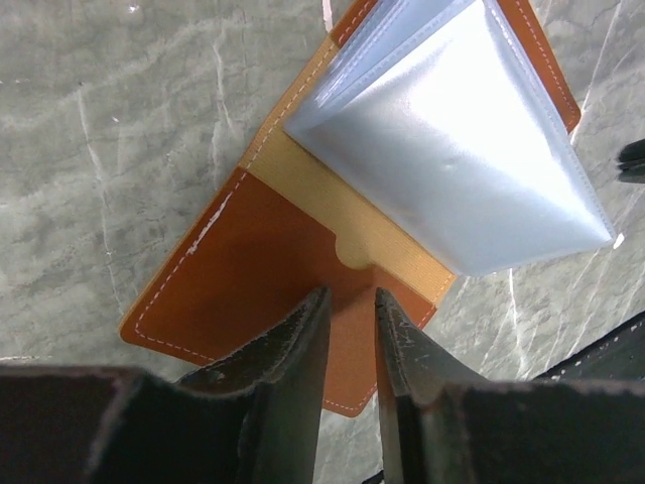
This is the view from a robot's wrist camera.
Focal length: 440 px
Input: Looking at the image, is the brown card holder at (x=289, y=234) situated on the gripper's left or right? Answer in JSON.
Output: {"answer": "left"}
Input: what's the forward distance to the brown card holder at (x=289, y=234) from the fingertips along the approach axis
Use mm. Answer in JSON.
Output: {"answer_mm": 10}
